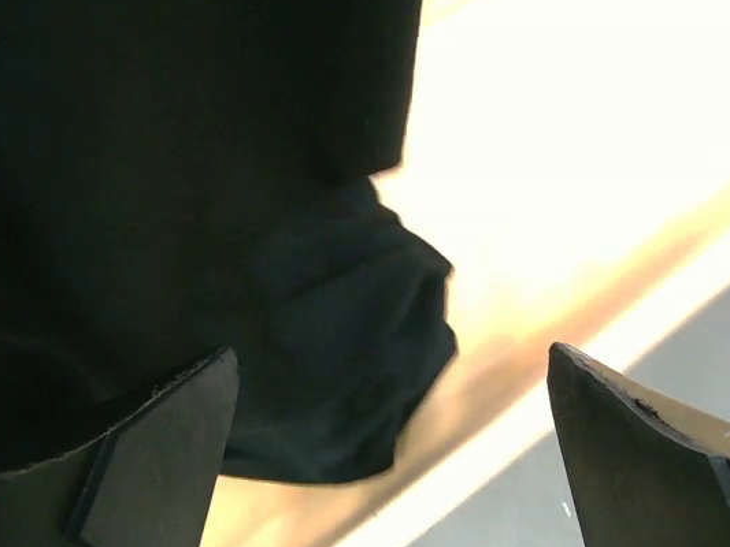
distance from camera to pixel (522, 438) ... 222 millimeters.
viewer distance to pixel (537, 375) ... 247 millimeters.
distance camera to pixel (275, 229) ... 271 millimeters.
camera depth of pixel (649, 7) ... 351 millimeters.
